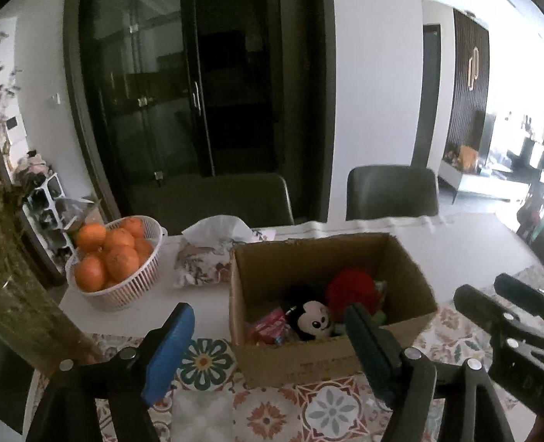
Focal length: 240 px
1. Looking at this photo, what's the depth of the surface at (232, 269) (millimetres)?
279 mm
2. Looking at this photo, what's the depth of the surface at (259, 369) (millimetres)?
235 mm
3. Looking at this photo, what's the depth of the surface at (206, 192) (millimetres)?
589 mm
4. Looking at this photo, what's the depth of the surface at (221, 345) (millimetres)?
345 mm
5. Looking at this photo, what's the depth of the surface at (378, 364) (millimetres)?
74 mm
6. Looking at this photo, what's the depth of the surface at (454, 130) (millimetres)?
2028 mm
